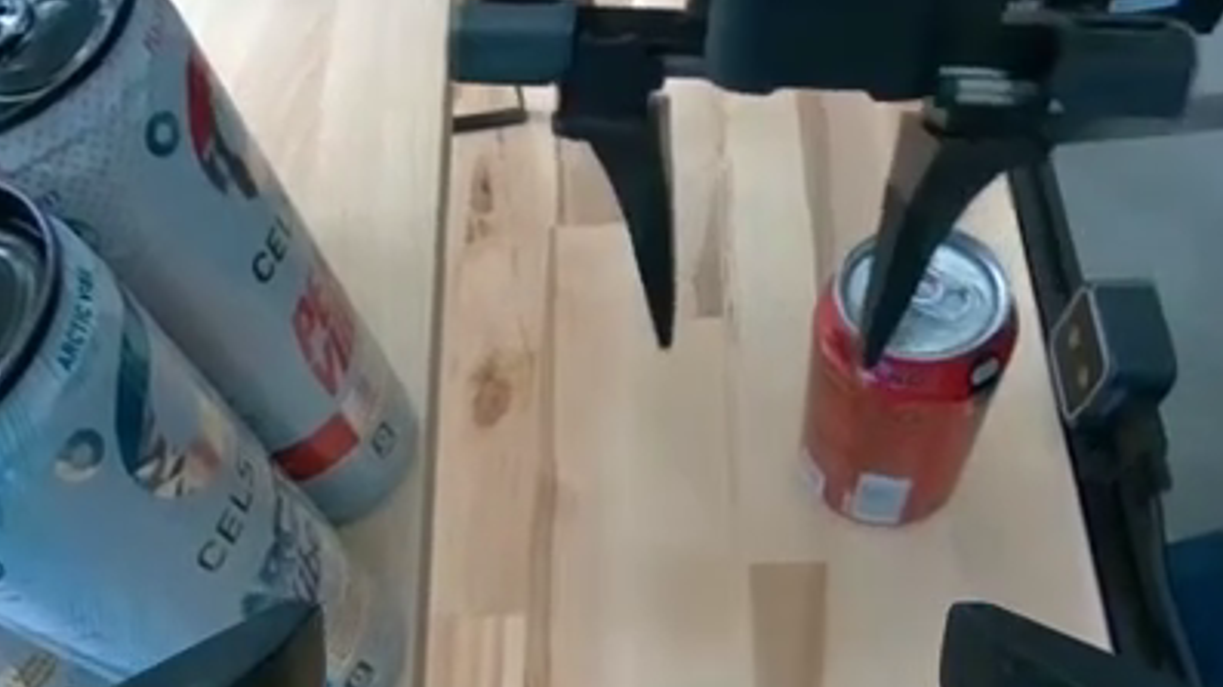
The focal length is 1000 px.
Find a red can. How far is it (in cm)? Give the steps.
Pixel: (907, 383)
Endpoints: (808, 369), (992, 385)
Apparent size = √((992 − 808)² + (385 − 369)²) = 185 px
Physical size ≈ 6.0 cm
Distance = focal length × physical size ÷ apparent size = 1000 × 6.0 ÷ 185 = 32.4 cm
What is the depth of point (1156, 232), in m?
1.394
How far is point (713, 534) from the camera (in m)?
0.426
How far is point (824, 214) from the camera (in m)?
0.492
